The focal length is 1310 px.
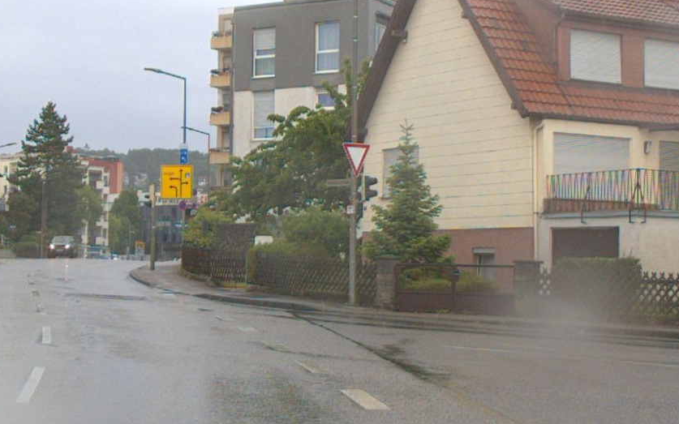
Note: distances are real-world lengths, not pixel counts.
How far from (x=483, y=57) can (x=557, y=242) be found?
5.04 m

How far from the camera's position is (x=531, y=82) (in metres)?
31.5

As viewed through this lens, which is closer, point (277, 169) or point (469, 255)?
point (469, 255)

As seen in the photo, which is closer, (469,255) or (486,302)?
(486,302)

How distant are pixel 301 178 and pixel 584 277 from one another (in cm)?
1560

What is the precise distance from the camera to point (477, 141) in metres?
32.9

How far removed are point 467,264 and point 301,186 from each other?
897cm

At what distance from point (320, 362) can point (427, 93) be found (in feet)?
63.4

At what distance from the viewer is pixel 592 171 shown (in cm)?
3184

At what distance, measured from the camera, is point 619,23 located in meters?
33.2

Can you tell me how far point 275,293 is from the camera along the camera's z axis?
108ft

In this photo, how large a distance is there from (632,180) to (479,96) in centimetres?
419

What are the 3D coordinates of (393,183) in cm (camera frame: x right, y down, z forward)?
(125, -62, 3065)

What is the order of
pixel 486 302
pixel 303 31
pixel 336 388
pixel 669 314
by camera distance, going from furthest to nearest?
1. pixel 303 31
2. pixel 486 302
3. pixel 669 314
4. pixel 336 388

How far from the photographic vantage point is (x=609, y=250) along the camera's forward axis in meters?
29.4

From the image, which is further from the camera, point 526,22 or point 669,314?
point 526,22

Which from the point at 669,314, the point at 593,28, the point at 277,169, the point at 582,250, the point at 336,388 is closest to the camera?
the point at 336,388

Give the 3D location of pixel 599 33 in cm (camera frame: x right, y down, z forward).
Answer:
(643, -422, 3304)

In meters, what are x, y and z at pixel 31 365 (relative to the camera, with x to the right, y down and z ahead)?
(-3.48, 1.65, 14.58)

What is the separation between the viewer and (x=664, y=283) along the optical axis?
25486 millimetres

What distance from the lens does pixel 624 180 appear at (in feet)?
106

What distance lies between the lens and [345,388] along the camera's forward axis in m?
13.3

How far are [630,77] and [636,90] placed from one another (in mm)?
416
